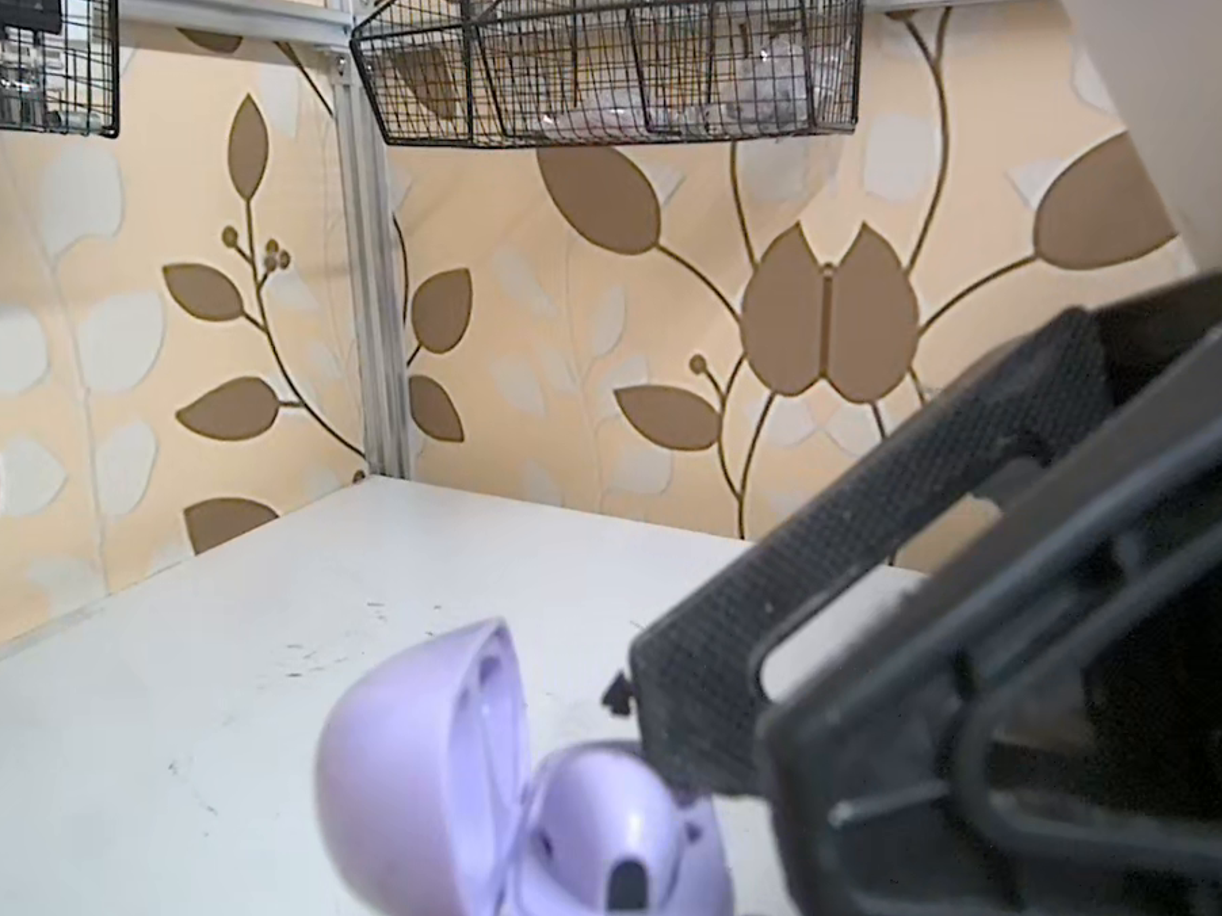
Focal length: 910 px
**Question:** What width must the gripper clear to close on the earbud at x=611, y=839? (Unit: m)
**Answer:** I'd put it at 0.014 m.

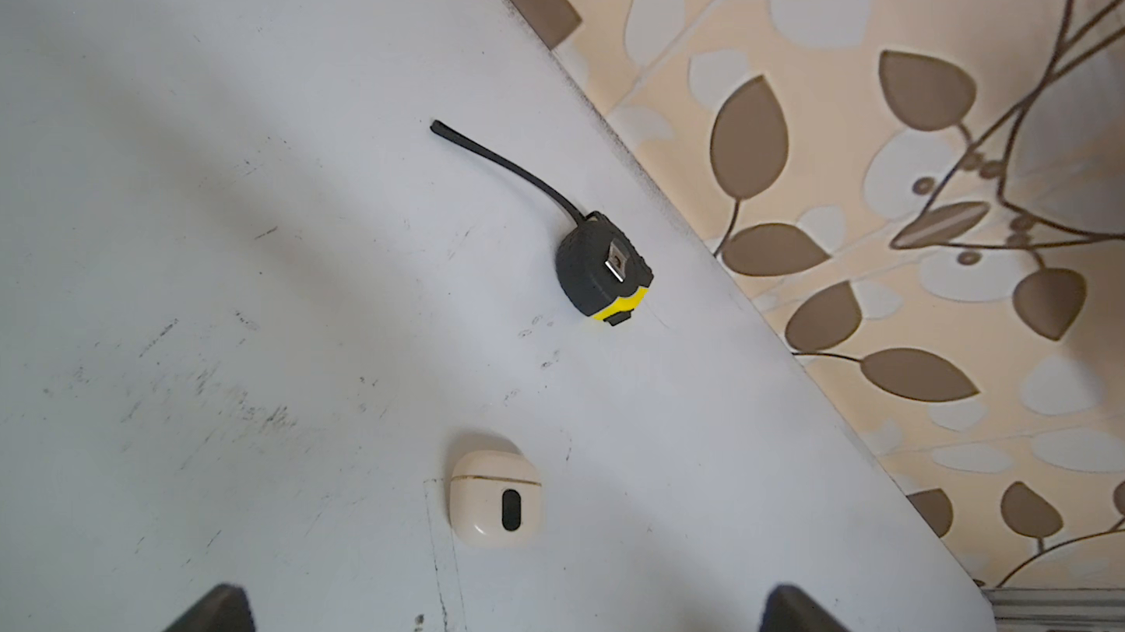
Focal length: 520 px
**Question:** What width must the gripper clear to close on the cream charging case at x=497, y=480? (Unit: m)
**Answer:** I'd put it at 0.050 m.

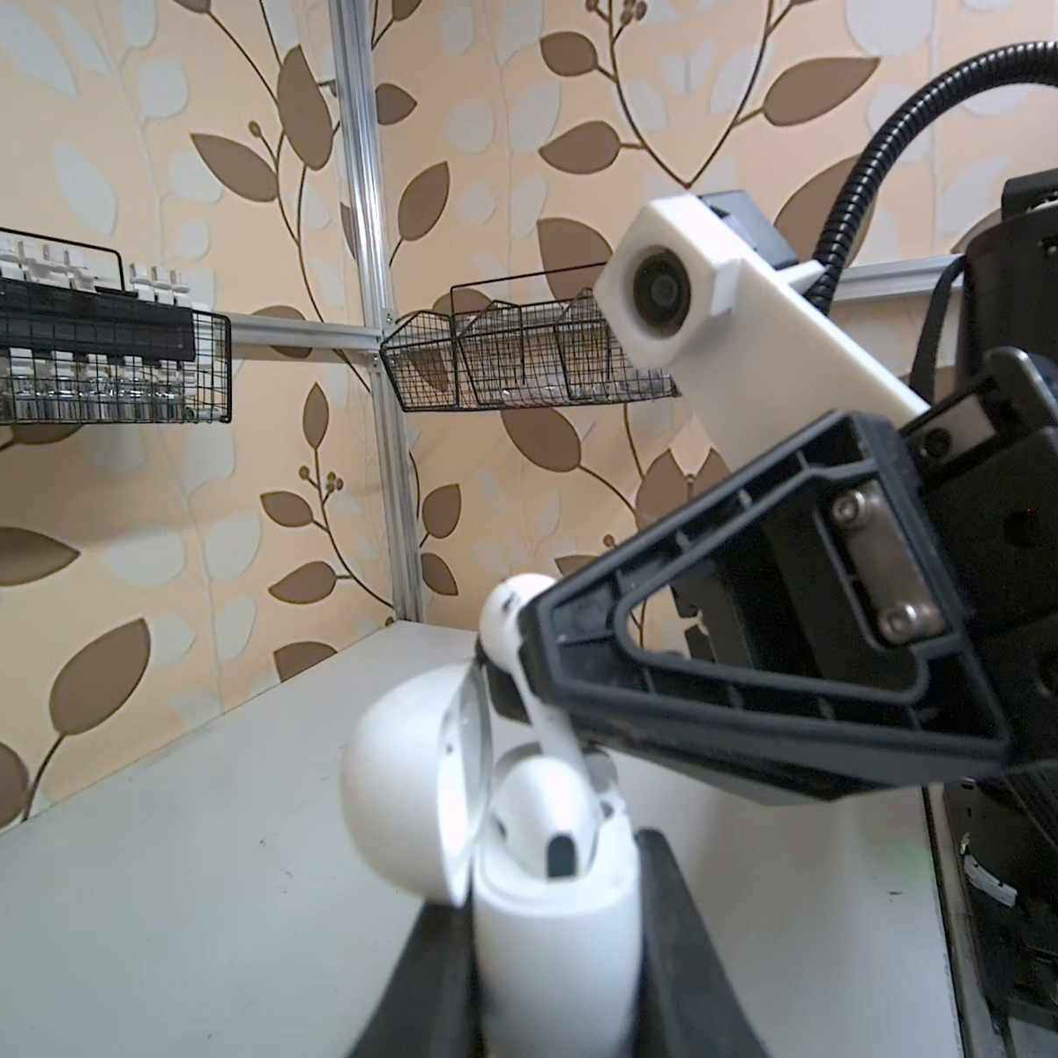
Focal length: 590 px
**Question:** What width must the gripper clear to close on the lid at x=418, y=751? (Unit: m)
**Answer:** I'd put it at 0.020 m.

